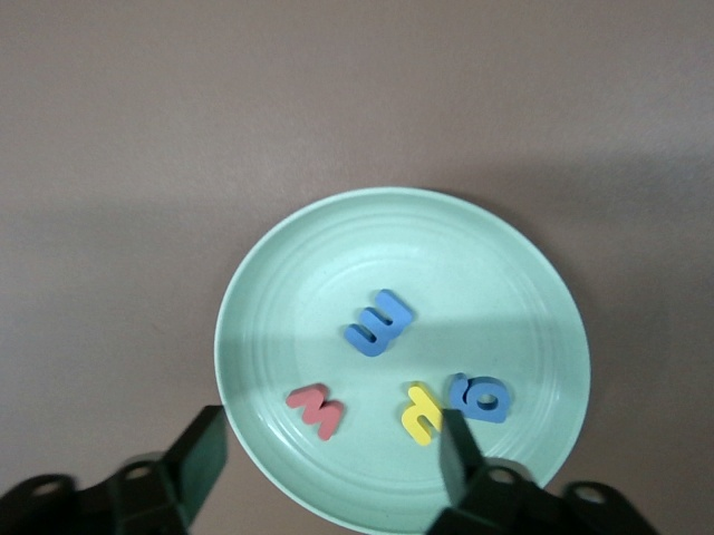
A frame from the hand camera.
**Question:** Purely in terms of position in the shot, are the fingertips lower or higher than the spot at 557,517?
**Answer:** Higher.

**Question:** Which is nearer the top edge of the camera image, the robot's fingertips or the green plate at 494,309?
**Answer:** The green plate at 494,309.

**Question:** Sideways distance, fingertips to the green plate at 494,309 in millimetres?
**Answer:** 83 millimeters right.

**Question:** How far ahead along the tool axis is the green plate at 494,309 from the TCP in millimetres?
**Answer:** 73 millimeters.

